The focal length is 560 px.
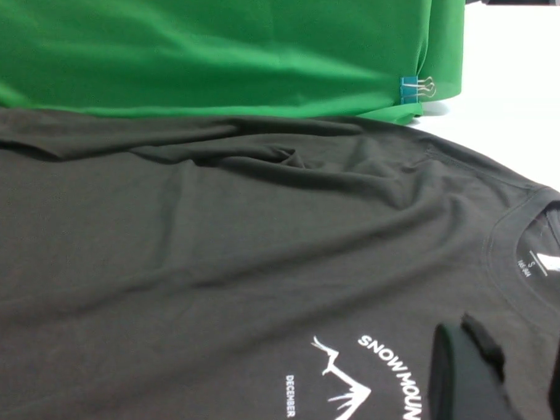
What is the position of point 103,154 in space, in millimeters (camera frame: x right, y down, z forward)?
(-178, -56, 577)

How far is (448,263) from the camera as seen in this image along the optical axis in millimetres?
393

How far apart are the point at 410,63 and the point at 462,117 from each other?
82 millimetres

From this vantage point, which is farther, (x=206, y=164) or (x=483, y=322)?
(x=206, y=164)

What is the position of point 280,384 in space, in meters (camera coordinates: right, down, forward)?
(0.000, 0.098, 0.312)

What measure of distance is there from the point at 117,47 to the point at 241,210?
0.28 metres

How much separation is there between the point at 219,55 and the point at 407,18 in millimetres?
205

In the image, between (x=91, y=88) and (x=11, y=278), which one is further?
(x=91, y=88)

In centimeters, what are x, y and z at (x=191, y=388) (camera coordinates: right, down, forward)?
(-4.9, 10.0, 31.5)

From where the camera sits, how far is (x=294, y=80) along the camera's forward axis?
62.2 centimetres

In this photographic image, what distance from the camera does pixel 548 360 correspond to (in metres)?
0.31

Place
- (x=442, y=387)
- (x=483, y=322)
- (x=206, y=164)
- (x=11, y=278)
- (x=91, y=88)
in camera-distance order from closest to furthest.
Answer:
1. (x=442, y=387)
2. (x=483, y=322)
3. (x=11, y=278)
4. (x=206, y=164)
5. (x=91, y=88)

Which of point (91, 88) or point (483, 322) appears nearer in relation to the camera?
point (483, 322)

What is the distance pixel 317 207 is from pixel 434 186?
10.5cm

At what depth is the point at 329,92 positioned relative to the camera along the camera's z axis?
627 millimetres

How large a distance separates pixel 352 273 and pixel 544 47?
0.60 meters

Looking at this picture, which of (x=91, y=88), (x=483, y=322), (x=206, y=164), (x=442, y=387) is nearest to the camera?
(x=442, y=387)

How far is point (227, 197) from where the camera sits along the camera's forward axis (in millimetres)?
490

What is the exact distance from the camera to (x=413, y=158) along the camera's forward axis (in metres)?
0.54

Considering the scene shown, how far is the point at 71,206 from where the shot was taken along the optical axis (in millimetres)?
491

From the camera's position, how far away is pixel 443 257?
0.40 metres

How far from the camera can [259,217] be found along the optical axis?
0.46m

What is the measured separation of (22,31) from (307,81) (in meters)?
0.32
